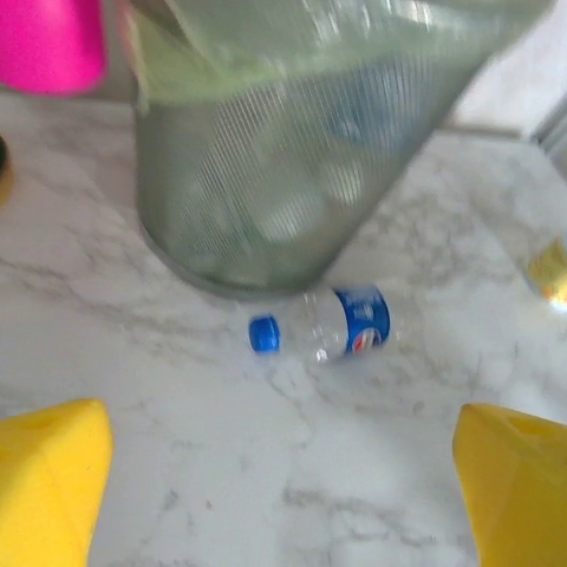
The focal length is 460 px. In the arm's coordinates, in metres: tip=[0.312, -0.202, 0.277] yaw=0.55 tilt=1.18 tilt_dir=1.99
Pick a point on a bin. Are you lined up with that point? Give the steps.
Bin: at (258, 177)
Spot straight below the gripper: (160, 557)
Offset right in the picture ~ 0.014 m
Offset up in the picture ~ 0.195 m
Picture right, in the arm's axes = (cos(yaw), sin(yaw)) = (cos(0.55), sin(0.55)) = (0.853, 0.523)
Picture up, in the arm's axes = (-sin(yaw), cos(yaw)) = (-0.523, 0.853)
Move = offset right * picture right + offset up * picture up = 0.014 * (0.853, 0.523) + 0.195 * (-0.523, 0.853) = (-0.090, 0.174) m
Target = tip + move = (0.312, -0.202) + (-0.090, 0.174) = (0.222, -0.028) m
Length of the move = sqrt((-0.090)**2 + 0.174**2) = 0.196 m
Lined up (within 0.02 m)? 0.196 >= 0.02, so no
